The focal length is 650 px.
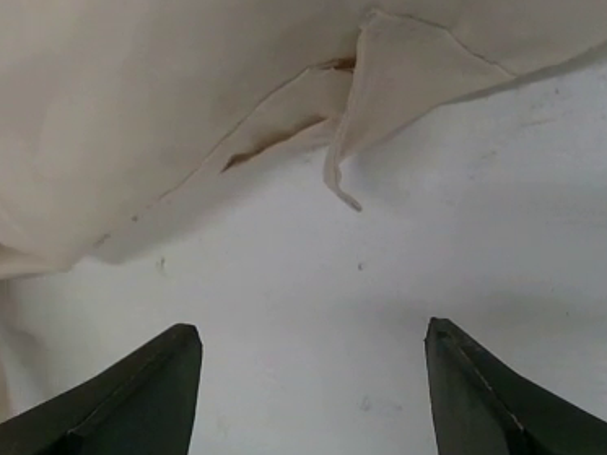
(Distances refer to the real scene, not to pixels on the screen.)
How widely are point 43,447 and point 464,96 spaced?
0.176 meters

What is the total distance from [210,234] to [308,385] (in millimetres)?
80

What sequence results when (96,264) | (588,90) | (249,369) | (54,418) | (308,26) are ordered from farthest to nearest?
(96,264) > (249,369) > (588,90) > (308,26) > (54,418)

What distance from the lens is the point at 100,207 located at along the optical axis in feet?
0.781

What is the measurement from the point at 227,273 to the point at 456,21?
162 mm

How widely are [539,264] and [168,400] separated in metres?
0.142

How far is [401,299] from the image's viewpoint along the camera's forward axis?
0.804 feet

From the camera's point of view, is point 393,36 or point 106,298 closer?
point 393,36

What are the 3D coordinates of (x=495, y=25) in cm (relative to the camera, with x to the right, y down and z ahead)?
(5.0, -5.3, 16.8)

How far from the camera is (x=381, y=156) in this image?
0.776 feet

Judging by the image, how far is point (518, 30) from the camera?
17.0cm

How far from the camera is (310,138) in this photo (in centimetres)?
24.4

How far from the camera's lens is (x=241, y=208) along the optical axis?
27.8 centimetres

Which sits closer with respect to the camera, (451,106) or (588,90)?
(588,90)

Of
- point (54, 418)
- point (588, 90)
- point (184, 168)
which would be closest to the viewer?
point (54, 418)

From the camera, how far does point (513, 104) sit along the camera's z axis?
0.207 metres

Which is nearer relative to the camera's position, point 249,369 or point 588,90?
point 588,90

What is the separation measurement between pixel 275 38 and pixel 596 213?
11.4 centimetres

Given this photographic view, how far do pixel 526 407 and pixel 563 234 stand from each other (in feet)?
0.433

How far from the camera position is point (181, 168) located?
218mm

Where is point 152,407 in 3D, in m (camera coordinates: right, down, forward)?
(-0.026, 0.031, 0.110)

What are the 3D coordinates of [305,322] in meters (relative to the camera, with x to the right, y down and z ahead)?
(0.001, 0.040, 0.272)

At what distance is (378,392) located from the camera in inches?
10.23
